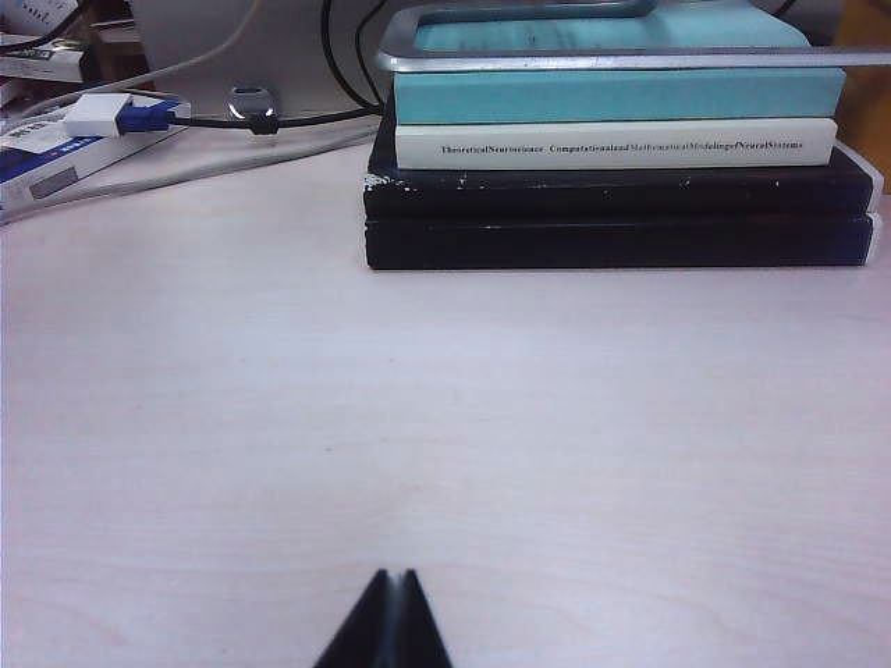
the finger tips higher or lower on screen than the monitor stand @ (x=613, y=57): Lower
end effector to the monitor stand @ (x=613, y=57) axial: 12.8in
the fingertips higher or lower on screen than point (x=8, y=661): Higher
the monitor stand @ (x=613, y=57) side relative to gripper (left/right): Right
